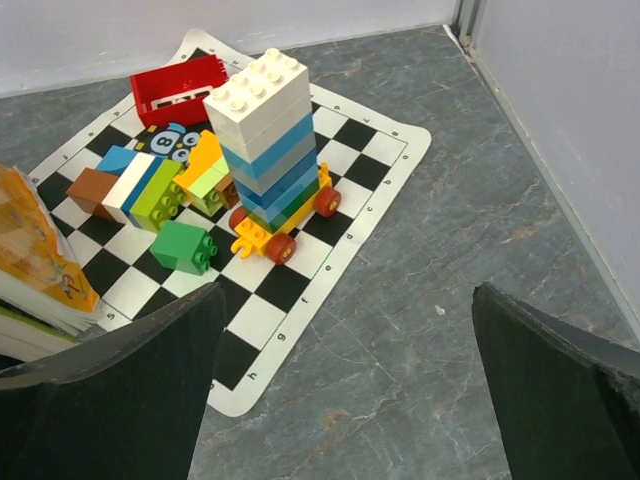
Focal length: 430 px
how far left or right do the fingers have to go to be in line with the red toy block at <170, 89>
Write numbers in words. Left twenty-one centimetres.
Still short of the red toy block at <170, 89> after the jaws advance 30 centimetres straight ahead? Yes.
